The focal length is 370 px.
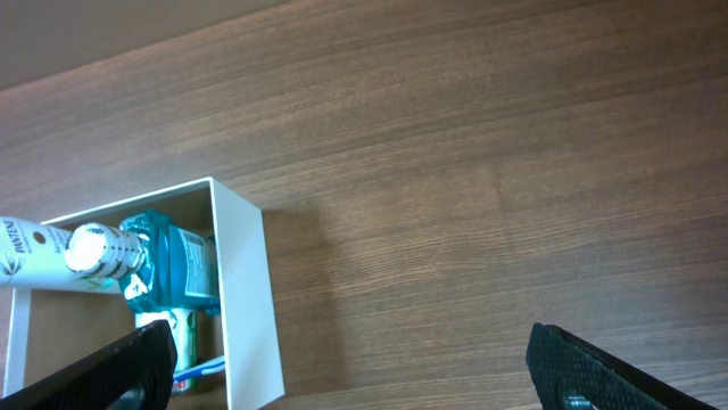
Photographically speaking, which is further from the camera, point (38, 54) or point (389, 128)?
point (38, 54)

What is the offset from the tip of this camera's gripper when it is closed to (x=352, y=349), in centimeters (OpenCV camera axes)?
(-0.8, 10.1, 25.1)

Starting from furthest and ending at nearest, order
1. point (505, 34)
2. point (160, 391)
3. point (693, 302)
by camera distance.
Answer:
point (505, 34) → point (693, 302) → point (160, 391)

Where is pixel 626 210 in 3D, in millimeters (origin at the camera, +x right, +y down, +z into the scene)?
(249, 6, 344)

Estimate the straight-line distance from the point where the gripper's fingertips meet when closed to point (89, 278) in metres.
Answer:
0.210

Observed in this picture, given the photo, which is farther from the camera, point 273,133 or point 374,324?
point 273,133

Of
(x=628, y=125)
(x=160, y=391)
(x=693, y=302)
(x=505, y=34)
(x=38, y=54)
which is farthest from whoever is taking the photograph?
(x=38, y=54)

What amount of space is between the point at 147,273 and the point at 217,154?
0.690ft

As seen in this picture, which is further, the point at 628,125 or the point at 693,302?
the point at 628,125

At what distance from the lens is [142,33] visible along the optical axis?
1.599 ft

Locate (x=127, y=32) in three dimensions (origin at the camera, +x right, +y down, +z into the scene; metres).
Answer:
(-0.306, -0.225, 0.481)

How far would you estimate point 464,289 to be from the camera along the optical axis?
1.134 ft

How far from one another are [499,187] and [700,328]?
19.9 centimetres

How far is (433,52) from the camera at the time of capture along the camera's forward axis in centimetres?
42.8

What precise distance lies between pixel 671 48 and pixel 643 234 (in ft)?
0.683

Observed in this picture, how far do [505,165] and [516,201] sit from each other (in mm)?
38

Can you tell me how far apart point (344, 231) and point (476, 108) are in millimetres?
194

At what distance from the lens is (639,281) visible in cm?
32.4

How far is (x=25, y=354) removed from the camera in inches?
11.85

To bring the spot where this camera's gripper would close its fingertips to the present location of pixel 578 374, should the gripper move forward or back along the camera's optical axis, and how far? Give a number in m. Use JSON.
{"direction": "back", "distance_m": 0.019}

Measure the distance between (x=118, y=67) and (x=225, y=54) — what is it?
15.9cm

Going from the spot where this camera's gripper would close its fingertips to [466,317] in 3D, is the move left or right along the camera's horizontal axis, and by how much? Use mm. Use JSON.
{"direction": "right", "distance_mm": 98}

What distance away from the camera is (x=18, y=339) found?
0.300 meters

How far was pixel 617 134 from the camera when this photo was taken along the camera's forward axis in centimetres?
36.6

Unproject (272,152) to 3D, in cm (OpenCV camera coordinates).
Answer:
(-10.1, -5.9, 42.3)

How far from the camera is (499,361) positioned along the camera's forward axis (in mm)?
323

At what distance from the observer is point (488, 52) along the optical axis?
416 mm
